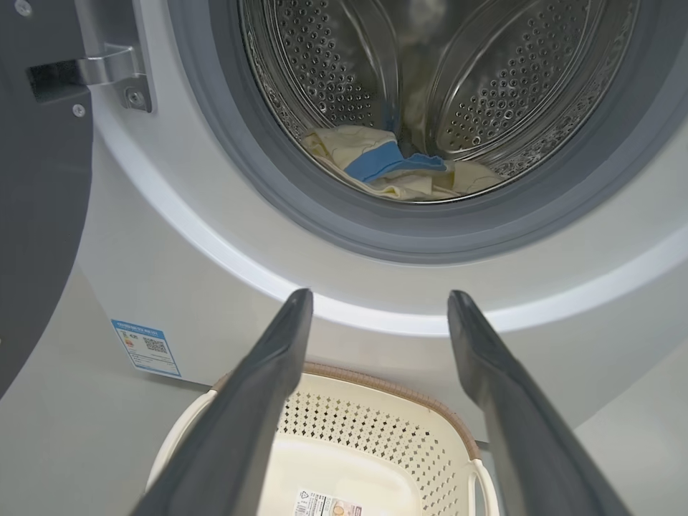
the dark grey washing machine door at (29, 216) or the spot at (388, 88) nearer to camera
A. the dark grey washing machine door at (29, 216) B. the spot at (388, 88)
A
camera to the blue sticker at (145, 347) distance pls
A. 263 millimeters B. 461 millimeters
B
ok so the spot at (664, 401) and the spot at (375, 293), which one is further away from the camera in this shot
A. the spot at (375, 293) B. the spot at (664, 401)
B
Judging from the image, how far is the blue sticker at (145, 347) from the spot at (142, 203)?
A. 245 millimeters B. 491 millimeters C. 984 millimeters D. 122 millimeters
A
I need to know if the spot at (318, 238) is closer than 600 millimeters to the camera.
A. No B. Yes
B
